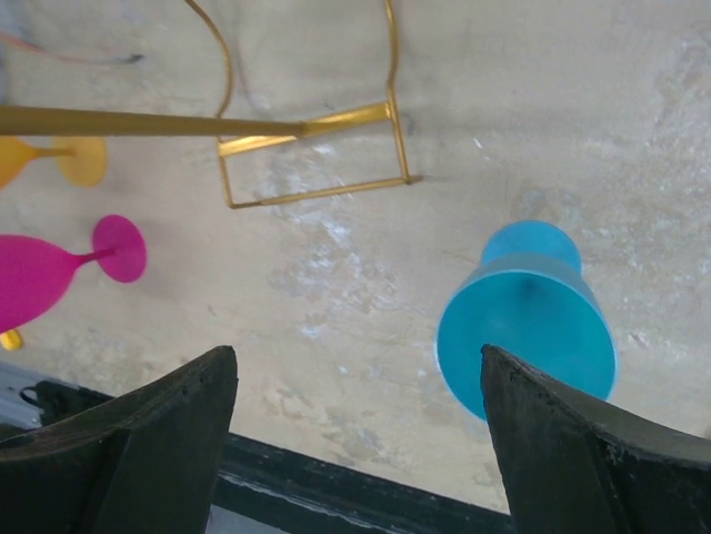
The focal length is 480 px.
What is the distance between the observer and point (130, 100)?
0.468 metres

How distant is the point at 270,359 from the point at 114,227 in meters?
0.218

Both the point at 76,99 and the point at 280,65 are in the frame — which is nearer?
the point at 280,65

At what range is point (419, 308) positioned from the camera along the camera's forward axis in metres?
0.415

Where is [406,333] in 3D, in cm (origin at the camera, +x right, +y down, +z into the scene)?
(4.5, 5.8, 42.6)

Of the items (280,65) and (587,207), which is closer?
(587,207)

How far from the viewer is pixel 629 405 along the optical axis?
0.372m

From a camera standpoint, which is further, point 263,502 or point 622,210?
point 263,502

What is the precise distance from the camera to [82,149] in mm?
498

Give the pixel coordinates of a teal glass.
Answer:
(528,334)

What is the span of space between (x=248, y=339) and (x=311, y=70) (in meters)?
0.262

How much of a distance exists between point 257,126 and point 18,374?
1.857ft

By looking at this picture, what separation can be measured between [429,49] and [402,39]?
22mm

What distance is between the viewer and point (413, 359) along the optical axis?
1.409 feet

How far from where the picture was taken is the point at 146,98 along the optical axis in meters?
0.461

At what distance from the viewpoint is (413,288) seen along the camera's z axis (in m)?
0.413

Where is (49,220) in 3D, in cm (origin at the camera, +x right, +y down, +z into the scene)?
(-34.7, -5.2, 54.8)

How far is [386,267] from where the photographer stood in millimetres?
417
